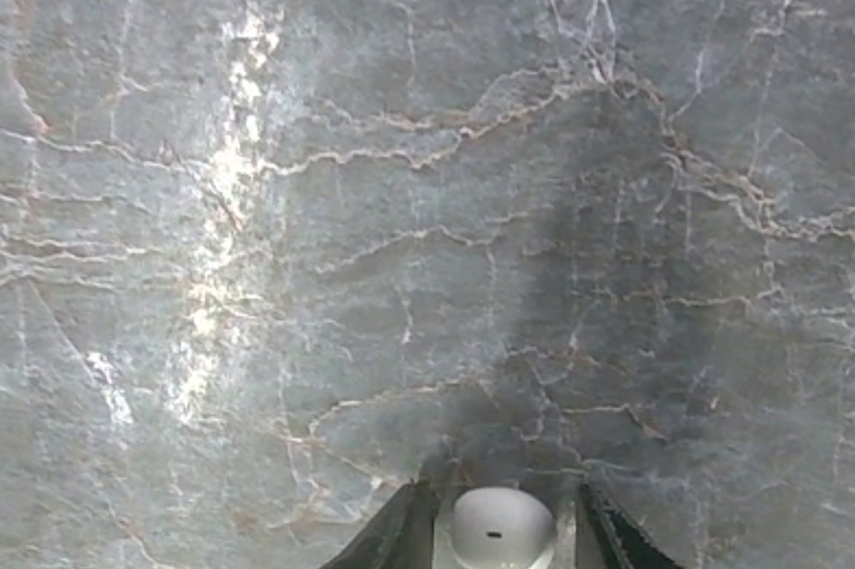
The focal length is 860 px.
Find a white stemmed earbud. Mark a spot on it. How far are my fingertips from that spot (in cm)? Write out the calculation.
Where the fingertips would meet: at (504, 506), depth: about 14.9 cm
White stemmed earbud: at (502, 526), depth: about 14.7 cm
Ahead = object depth - fingertip depth = 14.7 - 14.9 = -0.2 cm
Right of the fingertips: about 0.0 cm
Down from the fingertips: about 0.3 cm
Straight-line distance = sqrt(ahead^2 + right^2 + down^2) = sqrt((-0.2)^2 + 0.0^2 + 0.3^2) = 0.4 cm
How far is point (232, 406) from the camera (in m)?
0.148
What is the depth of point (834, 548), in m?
0.153
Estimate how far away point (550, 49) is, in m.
0.124
